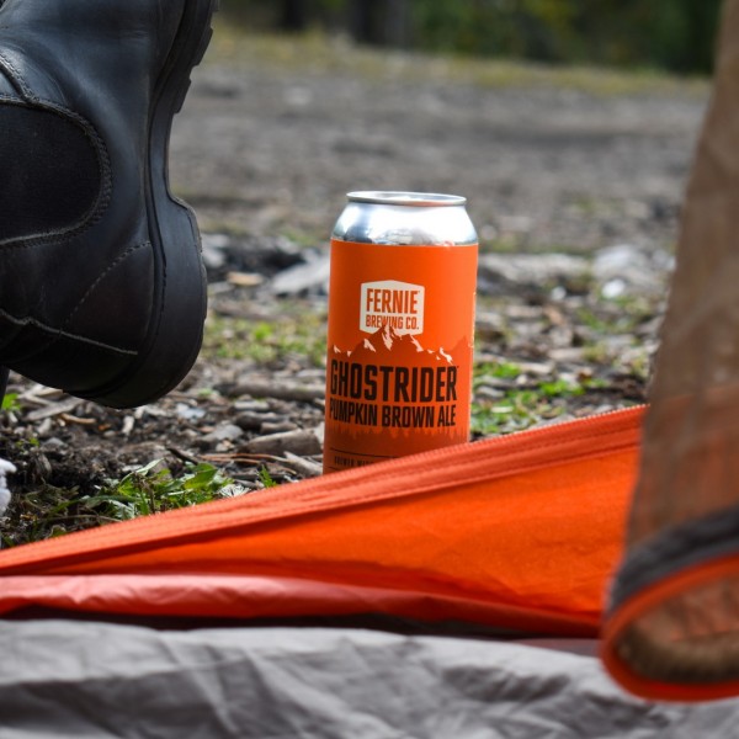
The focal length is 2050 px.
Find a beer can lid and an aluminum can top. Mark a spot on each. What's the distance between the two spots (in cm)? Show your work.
Beer can lid: at (405, 198), depth ≈ 91.9 cm
Aluminum can top: at (405, 219), depth ≈ 91.5 cm
Offset across the image ≈ 1.0 cm
Depth offset = 91.9 - 91.5 = 0.4 cm
Distance = √(offset across the image² + depth offset²) = √(1.0² + 0.4²) = 1.1 cm
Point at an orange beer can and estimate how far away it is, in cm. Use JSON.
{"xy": [398, 327], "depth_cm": 91.8}
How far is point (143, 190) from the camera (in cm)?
94.5
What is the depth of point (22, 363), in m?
0.932
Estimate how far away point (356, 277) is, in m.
0.923
